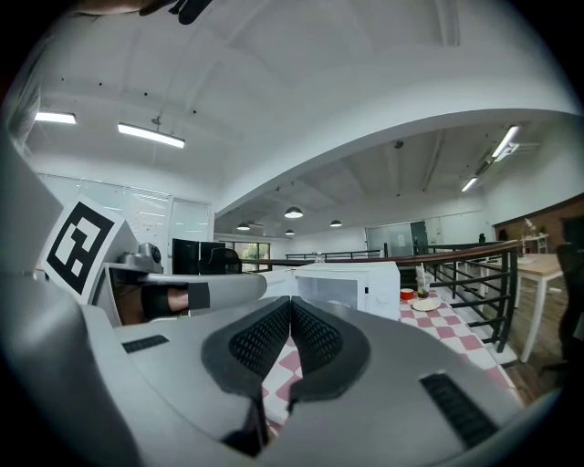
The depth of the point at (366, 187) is 13.6 feet.
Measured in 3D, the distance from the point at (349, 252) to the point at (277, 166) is 15.7 feet.
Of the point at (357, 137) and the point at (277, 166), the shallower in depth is the point at (357, 137).
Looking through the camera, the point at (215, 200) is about 10.8 feet away.
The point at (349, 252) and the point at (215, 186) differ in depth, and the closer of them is the point at (215, 186).
